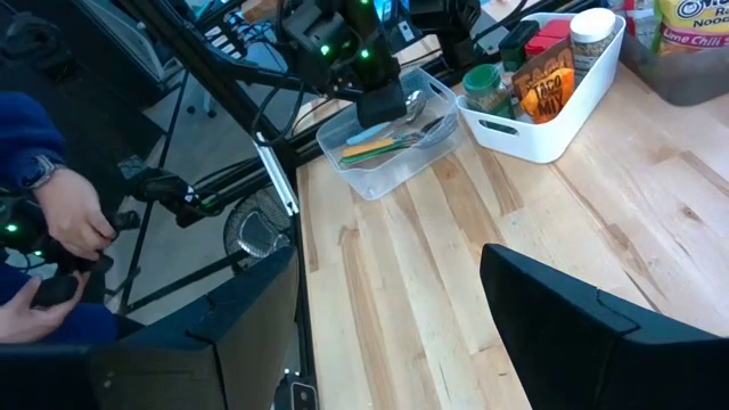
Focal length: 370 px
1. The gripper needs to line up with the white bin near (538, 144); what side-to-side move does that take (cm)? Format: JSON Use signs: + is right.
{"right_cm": 20.3}
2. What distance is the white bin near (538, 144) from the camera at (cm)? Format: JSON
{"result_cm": 45.1}
